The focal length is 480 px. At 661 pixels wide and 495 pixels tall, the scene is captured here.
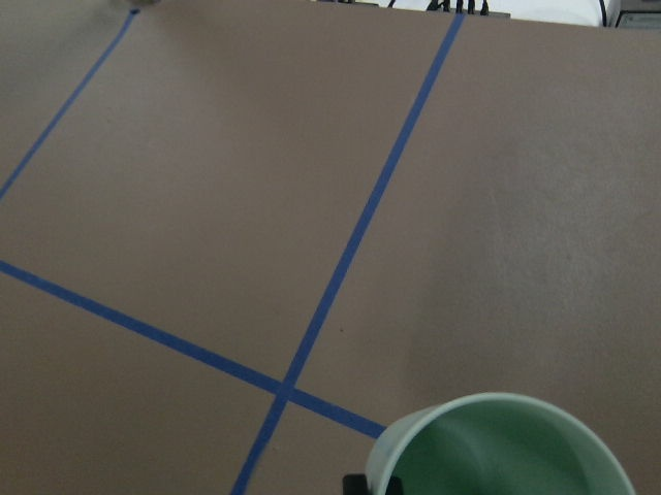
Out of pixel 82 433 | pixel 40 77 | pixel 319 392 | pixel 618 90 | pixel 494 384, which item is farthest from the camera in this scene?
pixel 40 77

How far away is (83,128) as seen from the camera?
22.57 inches

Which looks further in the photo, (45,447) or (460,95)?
(460,95)

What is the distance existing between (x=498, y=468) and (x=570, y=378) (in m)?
0.148

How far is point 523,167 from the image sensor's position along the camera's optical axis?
40.7 centimetres

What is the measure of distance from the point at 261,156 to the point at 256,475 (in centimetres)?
29.4

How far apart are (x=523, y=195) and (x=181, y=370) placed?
31.9 centimetres

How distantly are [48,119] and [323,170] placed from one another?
1.273ft

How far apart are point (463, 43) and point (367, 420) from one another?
14.99 inches

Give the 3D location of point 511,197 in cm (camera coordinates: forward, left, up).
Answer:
(39.6, -15.0, 4.0)

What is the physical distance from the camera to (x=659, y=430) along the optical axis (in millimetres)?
298

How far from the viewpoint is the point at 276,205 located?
45.1cm

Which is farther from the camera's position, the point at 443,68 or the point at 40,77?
the point at 40,77

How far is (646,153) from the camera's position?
0.386m

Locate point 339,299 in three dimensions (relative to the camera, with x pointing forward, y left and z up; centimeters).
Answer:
(39.2, -0.7, -4.4)

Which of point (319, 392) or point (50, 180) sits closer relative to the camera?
point (319, 392)

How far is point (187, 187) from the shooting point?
19.24 inches

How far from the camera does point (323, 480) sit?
13.07 inches

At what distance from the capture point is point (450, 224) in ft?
1.308

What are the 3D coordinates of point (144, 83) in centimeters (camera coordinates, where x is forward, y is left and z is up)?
(58.4, 22.9, 20.0)

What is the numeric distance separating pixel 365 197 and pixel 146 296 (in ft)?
0.725

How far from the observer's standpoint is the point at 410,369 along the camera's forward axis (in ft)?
1.156

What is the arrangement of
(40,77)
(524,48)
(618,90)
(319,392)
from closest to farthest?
(319,392) < (618,90) < (524,48) < (40,77)
